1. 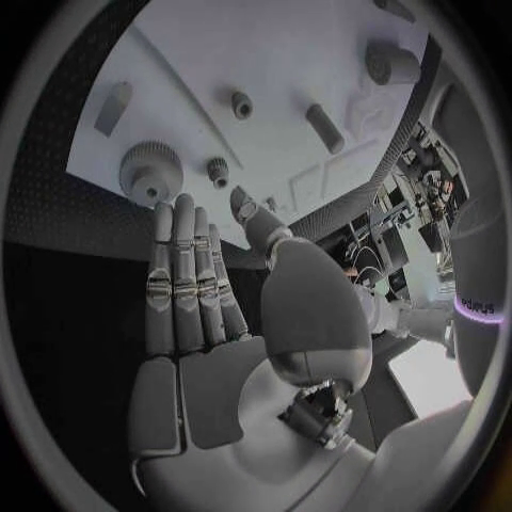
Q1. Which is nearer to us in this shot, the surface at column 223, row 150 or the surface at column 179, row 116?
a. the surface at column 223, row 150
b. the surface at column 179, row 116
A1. b. the surface at column 179, row 116

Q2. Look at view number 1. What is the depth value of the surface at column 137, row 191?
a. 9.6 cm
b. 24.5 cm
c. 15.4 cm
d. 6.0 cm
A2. a. 9.6 cm

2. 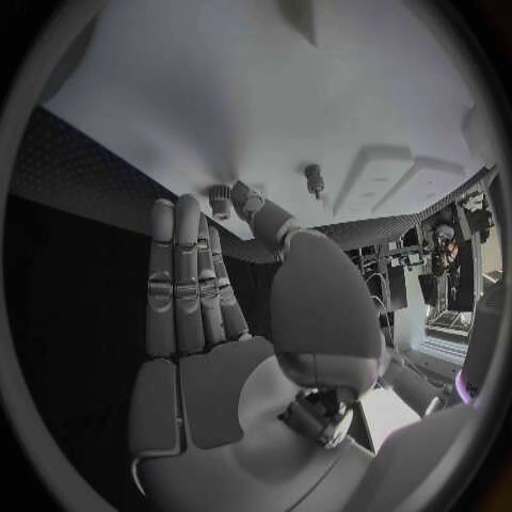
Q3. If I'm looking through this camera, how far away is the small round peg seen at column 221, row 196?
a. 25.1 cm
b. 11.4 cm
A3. b. 11.4 cm

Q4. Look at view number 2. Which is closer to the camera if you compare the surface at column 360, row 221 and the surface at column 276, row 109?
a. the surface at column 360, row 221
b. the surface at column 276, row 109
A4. b. the surface at column 276, row 109

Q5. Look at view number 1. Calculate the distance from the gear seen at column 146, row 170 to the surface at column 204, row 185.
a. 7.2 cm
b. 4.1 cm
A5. a. 7.2 cm

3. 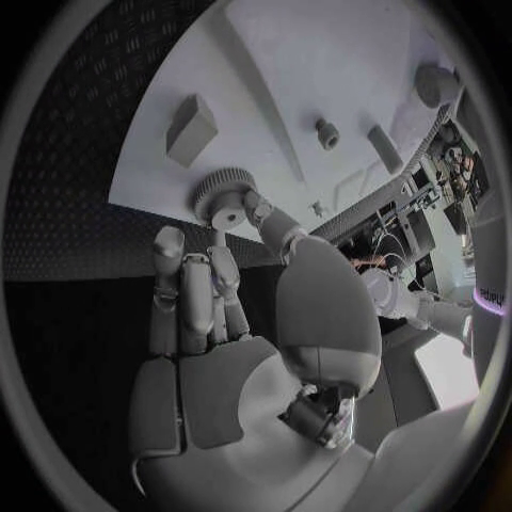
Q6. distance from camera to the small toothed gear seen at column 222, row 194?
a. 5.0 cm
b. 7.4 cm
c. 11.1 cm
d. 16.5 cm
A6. c. 11.1 cm

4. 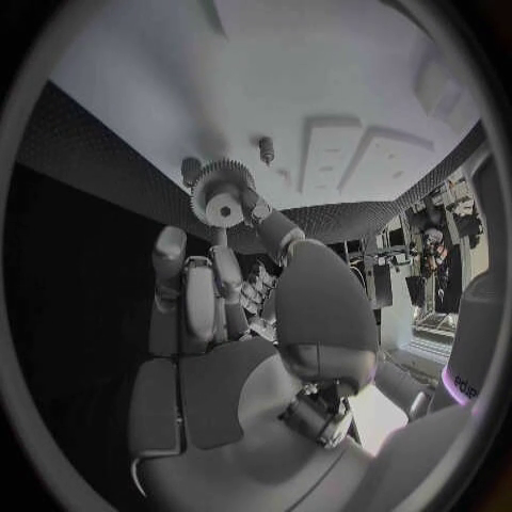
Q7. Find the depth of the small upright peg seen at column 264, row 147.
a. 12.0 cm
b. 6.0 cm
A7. a. 12.0 cm

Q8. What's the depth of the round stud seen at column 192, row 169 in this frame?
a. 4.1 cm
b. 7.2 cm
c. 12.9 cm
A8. c. 12.9 cm

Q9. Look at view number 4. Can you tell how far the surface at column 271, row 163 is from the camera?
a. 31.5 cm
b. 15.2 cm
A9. b. 15.2 cm

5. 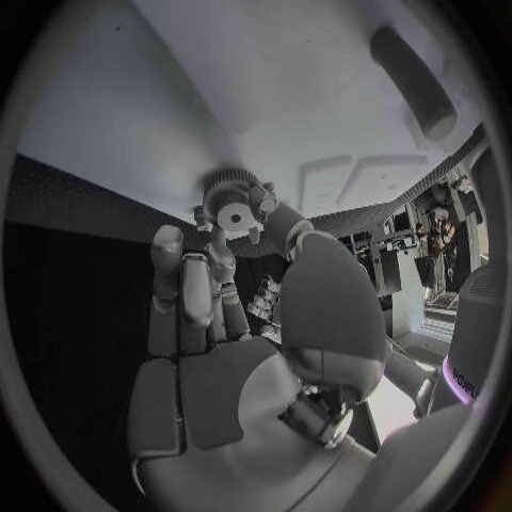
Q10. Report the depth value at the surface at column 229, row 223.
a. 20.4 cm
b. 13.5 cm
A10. b. 13.5 cm

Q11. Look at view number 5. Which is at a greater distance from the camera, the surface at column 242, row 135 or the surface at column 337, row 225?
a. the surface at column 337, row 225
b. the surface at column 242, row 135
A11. a. the surface at column 337, row 225

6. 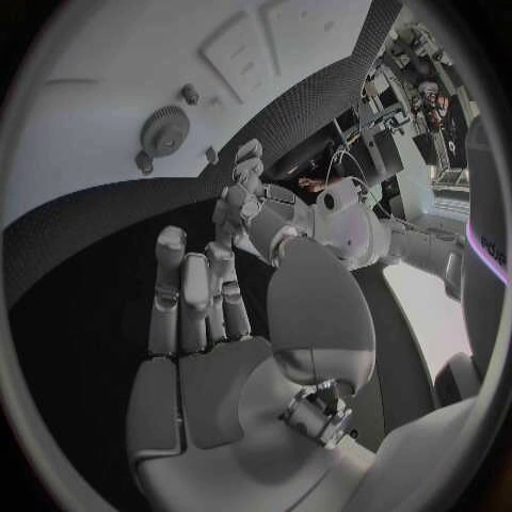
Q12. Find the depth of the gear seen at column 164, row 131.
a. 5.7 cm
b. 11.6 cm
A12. b. 11.6 cm

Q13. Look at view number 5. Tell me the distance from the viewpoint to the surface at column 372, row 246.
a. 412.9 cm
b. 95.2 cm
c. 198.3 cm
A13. b. 95.2 cm

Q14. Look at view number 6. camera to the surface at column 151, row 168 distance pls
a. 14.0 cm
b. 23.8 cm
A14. a. 14.0 cm

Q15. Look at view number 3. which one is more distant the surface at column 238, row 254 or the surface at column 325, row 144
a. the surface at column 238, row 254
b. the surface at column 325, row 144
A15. a. the surface at column 238, row 254

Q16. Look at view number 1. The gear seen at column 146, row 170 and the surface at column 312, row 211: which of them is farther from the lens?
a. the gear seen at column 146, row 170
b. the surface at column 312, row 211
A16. b. the surface at column 312, row 211

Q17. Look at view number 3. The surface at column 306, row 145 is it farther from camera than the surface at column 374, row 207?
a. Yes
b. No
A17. b. No

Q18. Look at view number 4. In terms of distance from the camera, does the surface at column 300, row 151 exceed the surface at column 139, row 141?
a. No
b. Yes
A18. b. Yes

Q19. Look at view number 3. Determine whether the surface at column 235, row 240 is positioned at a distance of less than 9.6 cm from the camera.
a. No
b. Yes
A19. a. No

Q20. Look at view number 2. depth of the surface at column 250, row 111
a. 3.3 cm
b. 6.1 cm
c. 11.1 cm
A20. b. 6.1 cm

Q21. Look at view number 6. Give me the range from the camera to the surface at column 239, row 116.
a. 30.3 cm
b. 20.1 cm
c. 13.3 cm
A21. b. 20.1 cm

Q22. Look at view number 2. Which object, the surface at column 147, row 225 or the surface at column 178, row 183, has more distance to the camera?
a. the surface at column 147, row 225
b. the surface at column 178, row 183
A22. a. the surface at column 147, row 225

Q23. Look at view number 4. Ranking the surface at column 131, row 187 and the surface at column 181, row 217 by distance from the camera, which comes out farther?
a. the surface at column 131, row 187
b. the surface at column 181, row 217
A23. b. the surface at column 181, row 217

